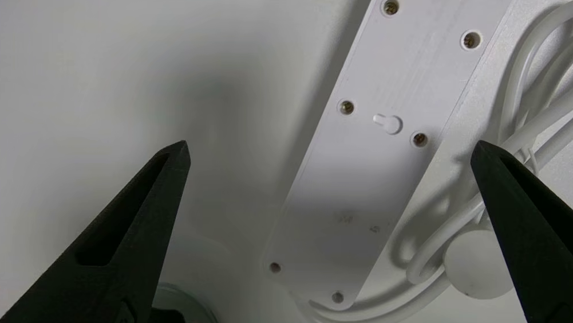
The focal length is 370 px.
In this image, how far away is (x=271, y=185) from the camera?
213mm

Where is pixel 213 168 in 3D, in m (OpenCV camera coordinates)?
(-0.043, 0.004, 0.219)

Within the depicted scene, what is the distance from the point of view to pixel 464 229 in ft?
0.547

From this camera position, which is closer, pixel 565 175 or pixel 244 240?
pixel 565 175

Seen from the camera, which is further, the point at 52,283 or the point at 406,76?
the point at 406,76

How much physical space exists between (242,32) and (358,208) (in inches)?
4.29

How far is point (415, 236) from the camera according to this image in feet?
0.650

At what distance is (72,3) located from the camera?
217 mm

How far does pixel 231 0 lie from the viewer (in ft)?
0.640

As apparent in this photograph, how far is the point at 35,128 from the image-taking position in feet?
0.799

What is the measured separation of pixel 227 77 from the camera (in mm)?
205

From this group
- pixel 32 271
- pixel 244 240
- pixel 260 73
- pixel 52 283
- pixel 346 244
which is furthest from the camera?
pixel 32 271

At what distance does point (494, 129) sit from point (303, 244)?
10.8 cm

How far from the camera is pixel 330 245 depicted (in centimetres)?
17.3

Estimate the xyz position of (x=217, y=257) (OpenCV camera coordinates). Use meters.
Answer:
(-0.043, 0.060, 0.232)

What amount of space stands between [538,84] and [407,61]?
2.74 inches

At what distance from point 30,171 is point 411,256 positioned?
250 mm
